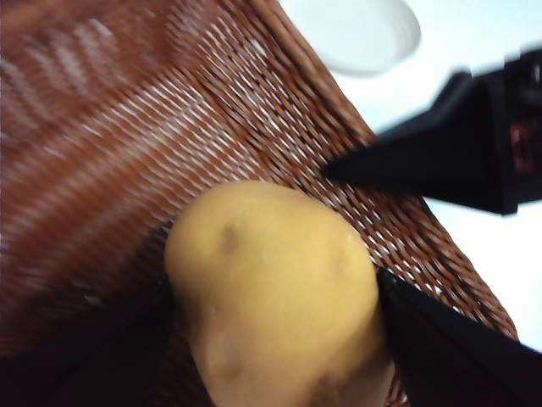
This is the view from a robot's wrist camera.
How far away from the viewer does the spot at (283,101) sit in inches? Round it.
Depth: 8 in.

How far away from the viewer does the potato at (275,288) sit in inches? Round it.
Depth: 4 in.

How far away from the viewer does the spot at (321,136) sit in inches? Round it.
Depth: 8 in.

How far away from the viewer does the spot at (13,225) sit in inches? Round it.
Depth: 7 in.

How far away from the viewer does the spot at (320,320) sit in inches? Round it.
Depth: 4 in.

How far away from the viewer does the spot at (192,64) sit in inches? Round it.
Depth: 9 in.

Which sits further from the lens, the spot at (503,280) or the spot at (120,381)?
I think the spot at (503,280).

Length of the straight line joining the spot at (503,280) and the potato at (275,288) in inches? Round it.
About 15 in apart.

